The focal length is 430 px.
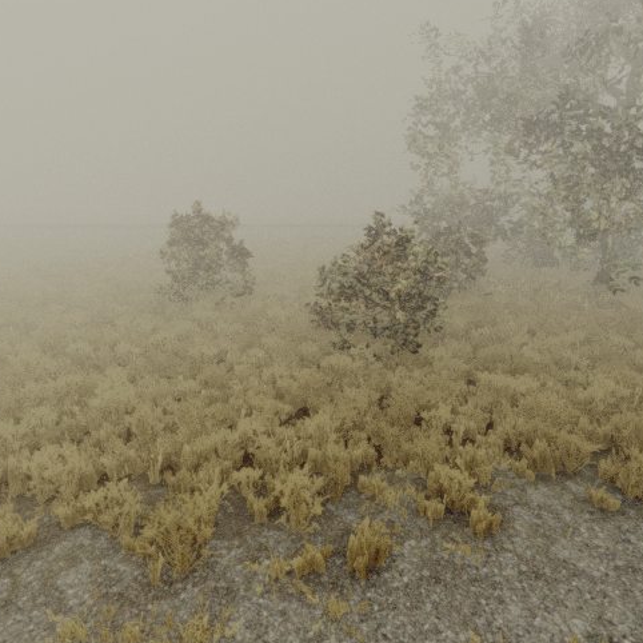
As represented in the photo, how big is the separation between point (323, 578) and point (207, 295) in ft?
34.9

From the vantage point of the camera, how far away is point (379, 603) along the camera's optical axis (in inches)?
154

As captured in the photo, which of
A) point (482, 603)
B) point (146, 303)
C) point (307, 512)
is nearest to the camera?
point (482, 603)

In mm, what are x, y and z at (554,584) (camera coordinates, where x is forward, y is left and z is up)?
(4199, -2216, -2522)

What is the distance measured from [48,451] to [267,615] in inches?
147

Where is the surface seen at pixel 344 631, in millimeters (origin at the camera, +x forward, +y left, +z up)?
(3651, -191, -2648)

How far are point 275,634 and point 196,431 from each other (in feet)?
11.0

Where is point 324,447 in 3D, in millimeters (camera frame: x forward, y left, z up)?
(5938, -33, -1752)

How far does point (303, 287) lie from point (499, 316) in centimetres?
658

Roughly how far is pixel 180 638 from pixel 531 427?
210 inches

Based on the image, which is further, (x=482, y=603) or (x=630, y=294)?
(x=630, y=294)

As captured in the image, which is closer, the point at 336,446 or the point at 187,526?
the point at 187,526

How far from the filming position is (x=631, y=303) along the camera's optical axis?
13.4m

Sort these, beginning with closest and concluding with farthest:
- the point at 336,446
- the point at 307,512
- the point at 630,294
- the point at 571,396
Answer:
the point at 307,512, the point at 336,446, the point at 571,396, the point at 630,294

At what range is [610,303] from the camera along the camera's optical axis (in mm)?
14878

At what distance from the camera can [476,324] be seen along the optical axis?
461 inches

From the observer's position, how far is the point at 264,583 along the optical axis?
4059mm

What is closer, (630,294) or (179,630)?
(179,630)

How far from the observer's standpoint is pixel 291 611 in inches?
150

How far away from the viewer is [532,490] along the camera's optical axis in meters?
5.55

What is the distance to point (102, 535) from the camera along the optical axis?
4537 millimetres

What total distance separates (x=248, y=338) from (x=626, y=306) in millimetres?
12356

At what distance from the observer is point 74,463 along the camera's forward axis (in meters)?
5.11
